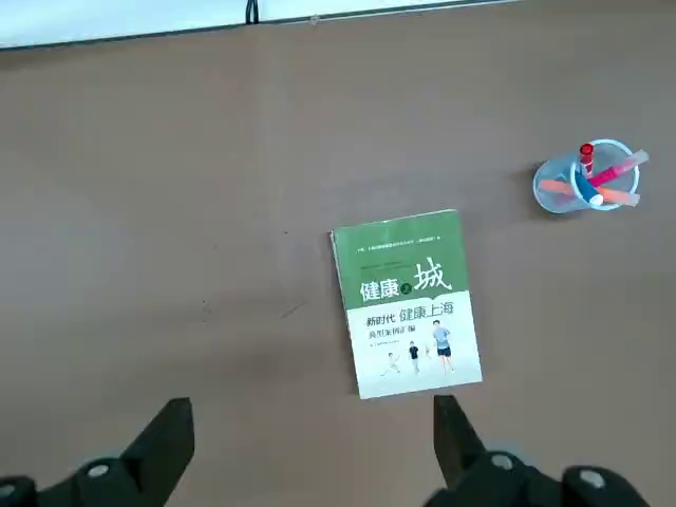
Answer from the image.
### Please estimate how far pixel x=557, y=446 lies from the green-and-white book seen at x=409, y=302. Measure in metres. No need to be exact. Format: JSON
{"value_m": 0.33}

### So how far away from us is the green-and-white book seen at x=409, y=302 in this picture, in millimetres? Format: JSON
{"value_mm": 563}

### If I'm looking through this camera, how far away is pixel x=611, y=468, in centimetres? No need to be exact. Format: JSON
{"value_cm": 62}

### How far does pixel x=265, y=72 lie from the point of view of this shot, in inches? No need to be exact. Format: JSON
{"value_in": 23}

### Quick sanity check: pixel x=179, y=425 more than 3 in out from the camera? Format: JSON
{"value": true}

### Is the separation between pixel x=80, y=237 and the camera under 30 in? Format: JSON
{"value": true}

